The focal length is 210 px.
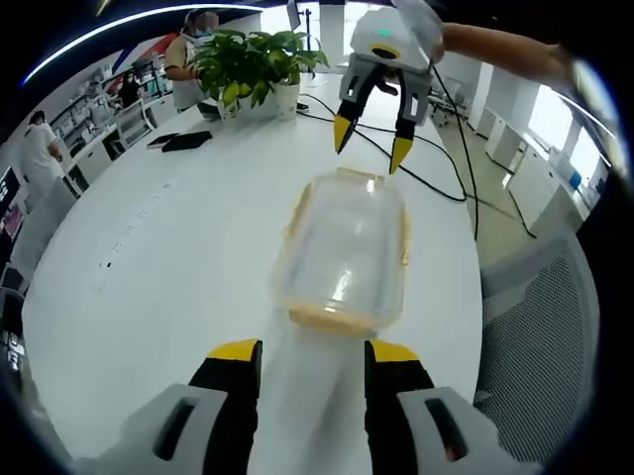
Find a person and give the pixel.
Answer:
[187,54]

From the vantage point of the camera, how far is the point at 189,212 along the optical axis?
0.305 m

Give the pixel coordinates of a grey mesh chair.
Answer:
[540, 327]

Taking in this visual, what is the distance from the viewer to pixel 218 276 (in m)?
0.238

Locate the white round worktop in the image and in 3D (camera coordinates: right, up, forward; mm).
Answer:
(178, 258), at (-192, -20, 251)

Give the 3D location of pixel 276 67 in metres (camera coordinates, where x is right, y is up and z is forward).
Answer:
(-0.098, 0.461, 0.392)

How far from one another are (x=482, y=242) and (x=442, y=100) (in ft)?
9.618

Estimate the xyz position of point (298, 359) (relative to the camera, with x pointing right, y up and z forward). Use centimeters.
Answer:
(-1.6, -11.4, 18.5)

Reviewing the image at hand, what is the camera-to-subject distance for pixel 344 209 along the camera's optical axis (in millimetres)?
308

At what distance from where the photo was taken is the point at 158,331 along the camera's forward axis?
0.188 m

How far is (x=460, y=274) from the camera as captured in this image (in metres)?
0.241

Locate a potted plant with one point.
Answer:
(255, 61)

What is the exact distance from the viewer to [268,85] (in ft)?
1.428

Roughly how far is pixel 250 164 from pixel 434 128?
645 mm

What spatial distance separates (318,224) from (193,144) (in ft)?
1.435

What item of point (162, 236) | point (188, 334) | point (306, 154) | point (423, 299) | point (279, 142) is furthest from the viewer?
point (279, 142)

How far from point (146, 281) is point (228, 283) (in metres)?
0.139

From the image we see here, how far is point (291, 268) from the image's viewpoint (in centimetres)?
24.8

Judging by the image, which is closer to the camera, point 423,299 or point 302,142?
point 423,299

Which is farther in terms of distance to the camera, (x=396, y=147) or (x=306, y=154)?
(x=306, y=154)

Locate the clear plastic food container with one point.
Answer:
(345, 252)

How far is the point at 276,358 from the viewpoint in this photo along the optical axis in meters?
0.185
